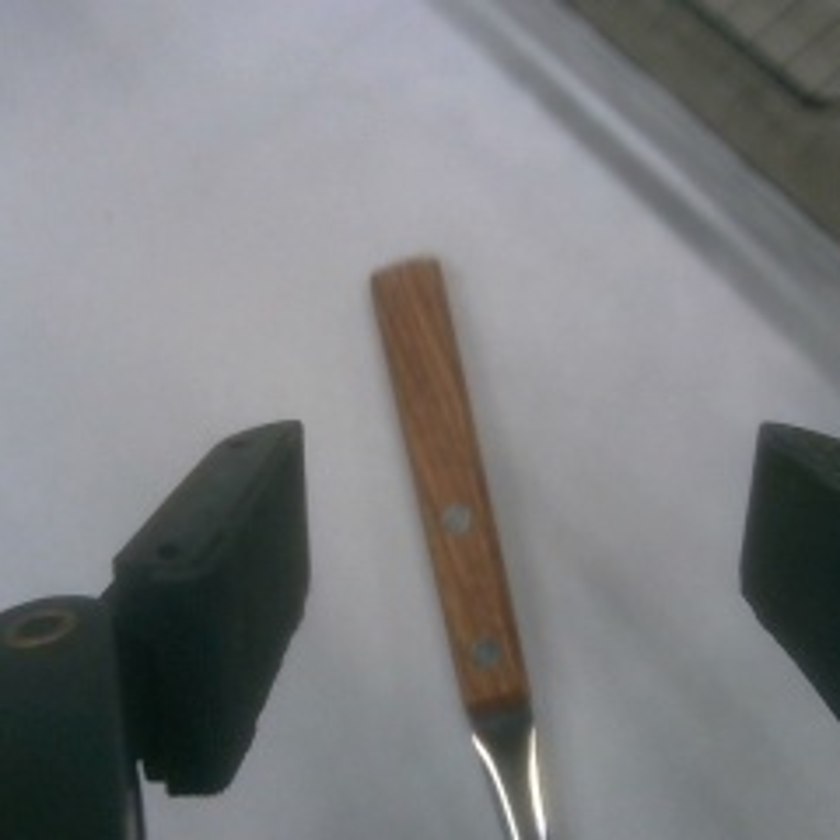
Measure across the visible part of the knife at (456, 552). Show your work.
Physical size ~ 1.4 cm
Edge pixels: (433, 558), (498, 544)
Size in pixels = sqrt((498 - 433)**2 + (558 - 544)**2) = 66 px
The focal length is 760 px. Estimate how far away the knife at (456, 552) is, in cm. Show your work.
Depth = focal length * physical size / size in pixels = 760 * 1.4 / 66 = 16.1 cm
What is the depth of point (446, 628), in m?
0.164
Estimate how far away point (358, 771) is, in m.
0.159
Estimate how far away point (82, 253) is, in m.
0.195
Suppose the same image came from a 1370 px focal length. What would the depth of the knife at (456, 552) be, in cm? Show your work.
Depth = focal length * physical size / size in pixels = 1370 * 1.4 / 66 = 29.1 cm
